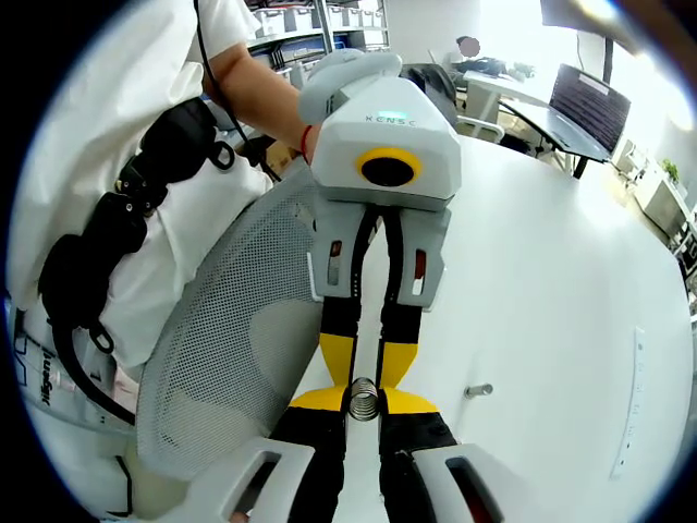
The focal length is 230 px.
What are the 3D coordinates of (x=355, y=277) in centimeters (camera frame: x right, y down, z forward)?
(-0.2, -0.1, 13.6)

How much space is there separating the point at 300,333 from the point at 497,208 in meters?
0.404

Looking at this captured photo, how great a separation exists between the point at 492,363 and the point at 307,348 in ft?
0.833

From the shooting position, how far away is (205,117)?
0.160m

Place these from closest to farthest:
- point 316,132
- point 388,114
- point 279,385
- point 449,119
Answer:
point 388,114
point 316,132
point 279,385
point 449,119

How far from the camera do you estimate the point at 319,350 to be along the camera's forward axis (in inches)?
11.19

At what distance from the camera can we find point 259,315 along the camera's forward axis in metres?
0.266

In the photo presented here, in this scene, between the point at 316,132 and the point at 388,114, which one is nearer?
the point at 388,114

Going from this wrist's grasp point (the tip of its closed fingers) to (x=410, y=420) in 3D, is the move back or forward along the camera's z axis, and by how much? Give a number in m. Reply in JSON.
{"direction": "back", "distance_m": 0.051}

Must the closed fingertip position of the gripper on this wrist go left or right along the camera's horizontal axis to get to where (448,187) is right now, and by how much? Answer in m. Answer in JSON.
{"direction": "right", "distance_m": 0.038}

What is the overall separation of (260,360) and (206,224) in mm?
179

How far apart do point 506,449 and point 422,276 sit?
0.860 feet

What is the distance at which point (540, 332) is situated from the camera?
0.246 metres

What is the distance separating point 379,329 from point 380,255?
11.4 centimetres

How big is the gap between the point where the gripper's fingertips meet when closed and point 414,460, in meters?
0.077

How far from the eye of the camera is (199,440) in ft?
0.563

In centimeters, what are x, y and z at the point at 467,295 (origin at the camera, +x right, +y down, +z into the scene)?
(14.9, 2.4, 29.4)

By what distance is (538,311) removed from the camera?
262mm

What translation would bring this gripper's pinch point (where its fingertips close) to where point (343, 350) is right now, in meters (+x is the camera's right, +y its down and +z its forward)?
(-0.013, -0.020, 0.005)

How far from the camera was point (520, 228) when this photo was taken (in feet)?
1.108

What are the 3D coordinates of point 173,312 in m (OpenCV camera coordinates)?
(-0.194, 0.035, 0.182)

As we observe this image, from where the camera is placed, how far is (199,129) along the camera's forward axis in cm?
14.9

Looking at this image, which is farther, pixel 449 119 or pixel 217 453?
pixel 449 119

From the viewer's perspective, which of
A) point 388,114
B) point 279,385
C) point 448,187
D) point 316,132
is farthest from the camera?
point 279,385

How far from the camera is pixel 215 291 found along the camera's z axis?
22.3 centimetres

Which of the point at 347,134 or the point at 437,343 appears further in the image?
the point at 437,343

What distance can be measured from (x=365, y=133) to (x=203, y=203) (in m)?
0.180
